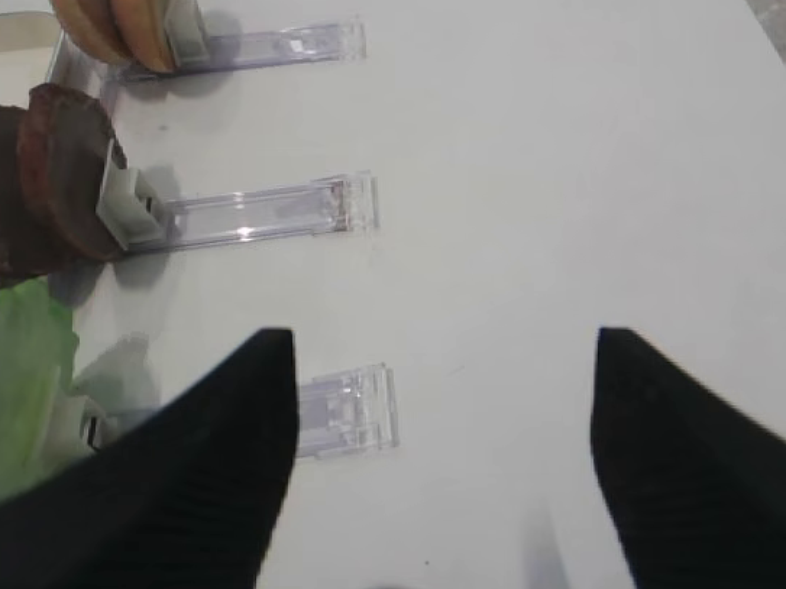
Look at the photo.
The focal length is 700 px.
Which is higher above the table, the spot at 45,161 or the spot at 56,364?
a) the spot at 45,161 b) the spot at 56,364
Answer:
a
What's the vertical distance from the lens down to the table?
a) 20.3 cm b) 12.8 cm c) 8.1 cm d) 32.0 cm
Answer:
d
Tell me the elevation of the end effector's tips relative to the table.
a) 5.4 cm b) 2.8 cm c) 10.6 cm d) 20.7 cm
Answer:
d
